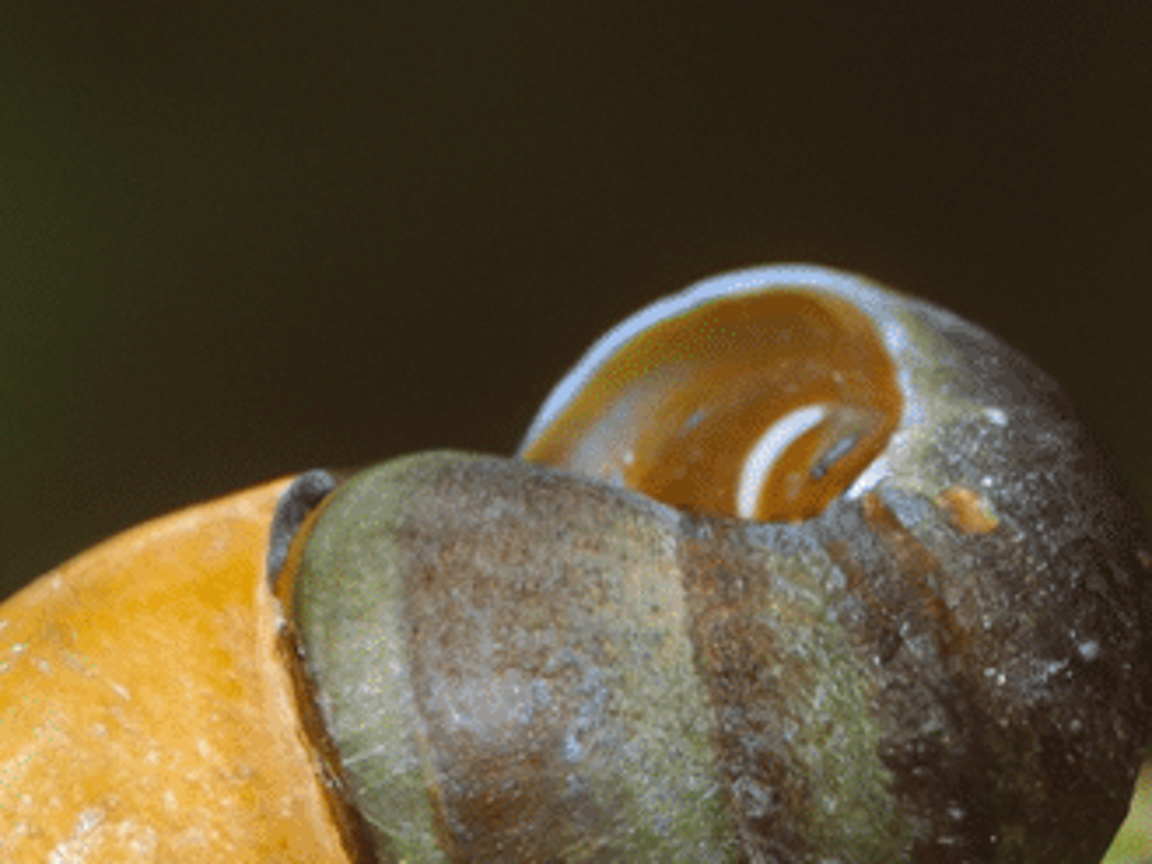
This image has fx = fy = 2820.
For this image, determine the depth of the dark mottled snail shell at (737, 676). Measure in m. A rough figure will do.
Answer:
0.06 meters
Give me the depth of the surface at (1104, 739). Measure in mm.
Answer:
63 millimeters
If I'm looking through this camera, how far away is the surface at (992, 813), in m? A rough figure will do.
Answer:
0.06 meters
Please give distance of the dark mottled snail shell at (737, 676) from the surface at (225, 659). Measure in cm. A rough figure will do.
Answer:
1 centimeter
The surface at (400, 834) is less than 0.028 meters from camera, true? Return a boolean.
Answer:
false
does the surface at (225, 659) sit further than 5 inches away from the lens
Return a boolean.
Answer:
false
